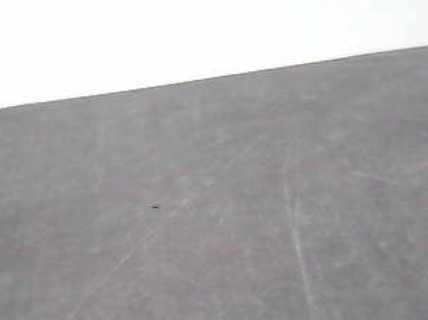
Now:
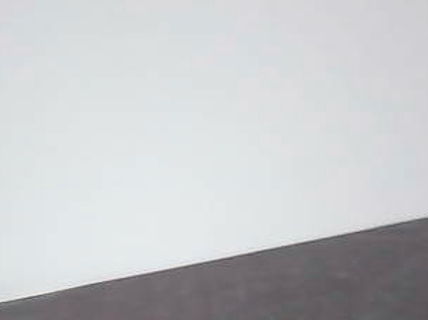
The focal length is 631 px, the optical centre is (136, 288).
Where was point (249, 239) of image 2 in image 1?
[209, 62]
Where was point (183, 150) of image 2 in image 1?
out of view
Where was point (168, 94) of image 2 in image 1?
out of view
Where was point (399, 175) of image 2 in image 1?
out of view
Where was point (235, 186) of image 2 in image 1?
out of view
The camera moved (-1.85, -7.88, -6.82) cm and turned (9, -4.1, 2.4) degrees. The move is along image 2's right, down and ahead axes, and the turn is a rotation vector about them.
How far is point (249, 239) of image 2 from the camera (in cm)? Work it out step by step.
Same point in image 1: (209, 62)
Lens distortion: small
With the camera's turn undone = (209, 62) rotated by (-9, 4.1, -2.4) degrees = (244, 163)
Shift in y = 163 − 239 = -76 px
Pixels from centre = 163 − 288 = -125 px
Depth = (focal length × move down − pixels from centre × move ahead) / shift = (631 × (-7.88) − (-125) × (-6.82)) / (-76) = (-4972.28 − 852.5) / (-76) = -5824.78 / (-76) = 76.6 cm
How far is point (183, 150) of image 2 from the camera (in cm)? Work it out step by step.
Same point in image 1: out of view, so can't triangulate
Depth by eye ≈ 72.9 cm
